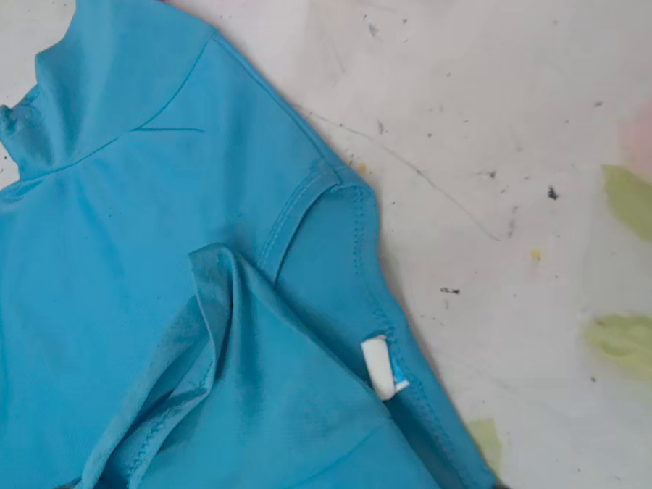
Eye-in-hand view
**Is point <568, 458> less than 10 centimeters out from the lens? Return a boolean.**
False

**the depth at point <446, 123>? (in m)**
0.248

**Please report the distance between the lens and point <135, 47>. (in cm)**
31.5

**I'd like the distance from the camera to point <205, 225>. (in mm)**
282

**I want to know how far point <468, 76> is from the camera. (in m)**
0.248

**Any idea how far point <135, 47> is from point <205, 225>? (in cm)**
13.2

